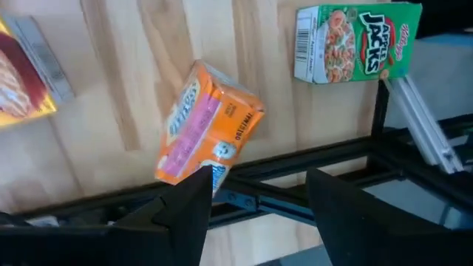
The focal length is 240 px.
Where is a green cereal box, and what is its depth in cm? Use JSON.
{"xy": [354, 41], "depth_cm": 23.1}
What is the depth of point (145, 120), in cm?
25.1
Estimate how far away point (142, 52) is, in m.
0.23
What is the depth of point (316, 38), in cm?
22.2
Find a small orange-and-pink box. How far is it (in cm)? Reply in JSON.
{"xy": [209, 121], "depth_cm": 13.6}
